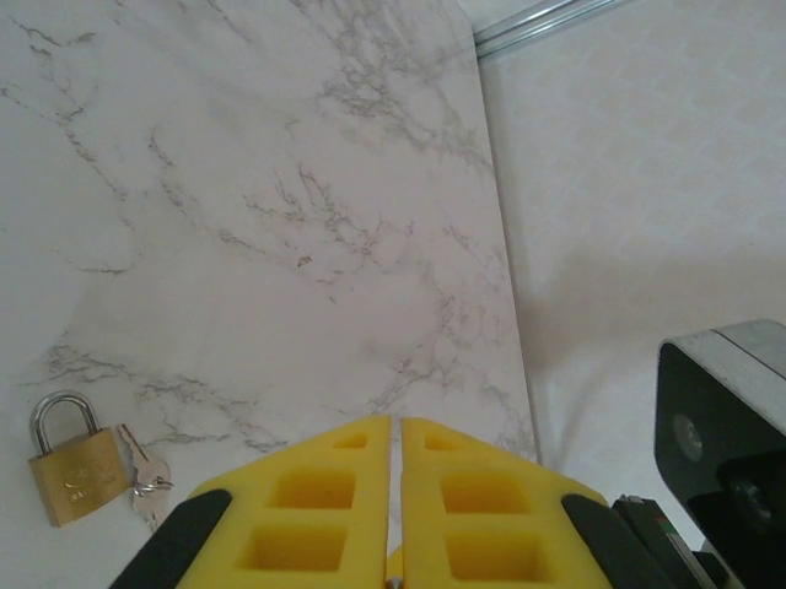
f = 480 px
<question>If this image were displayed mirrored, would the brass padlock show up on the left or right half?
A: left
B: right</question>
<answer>B</answer>
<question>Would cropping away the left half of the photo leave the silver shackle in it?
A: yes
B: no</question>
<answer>B</answer>
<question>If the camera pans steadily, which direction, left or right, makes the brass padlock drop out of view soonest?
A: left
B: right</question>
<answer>B</answer>
